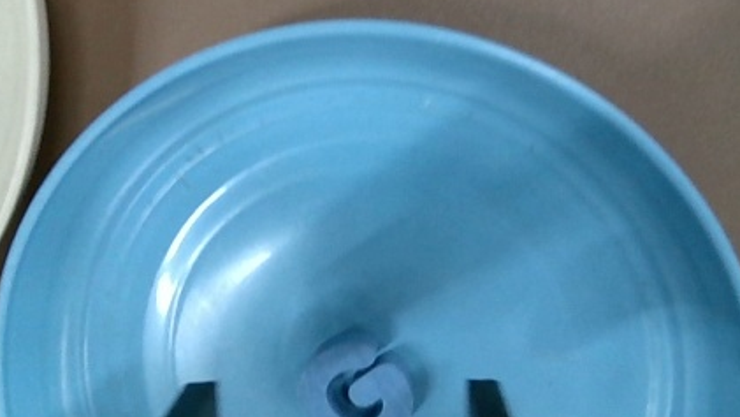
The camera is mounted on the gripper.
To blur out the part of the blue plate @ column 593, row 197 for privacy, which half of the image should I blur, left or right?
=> right
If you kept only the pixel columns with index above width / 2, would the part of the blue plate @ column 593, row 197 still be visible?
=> yes
